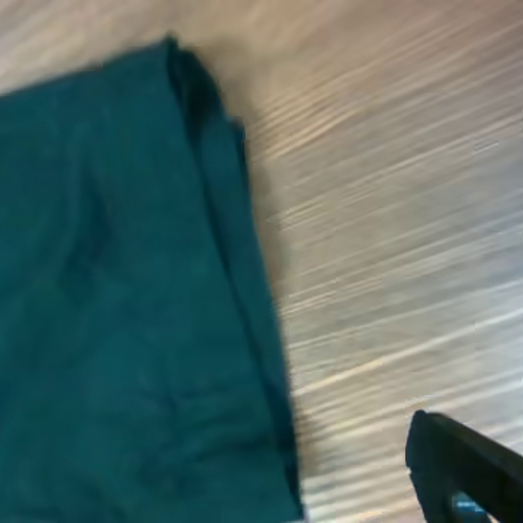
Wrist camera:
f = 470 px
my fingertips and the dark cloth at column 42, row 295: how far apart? Around 21.3 centimeters.
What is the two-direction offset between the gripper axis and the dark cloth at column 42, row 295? Left by 9.2 centimeters, down by 6.8 centimeters.
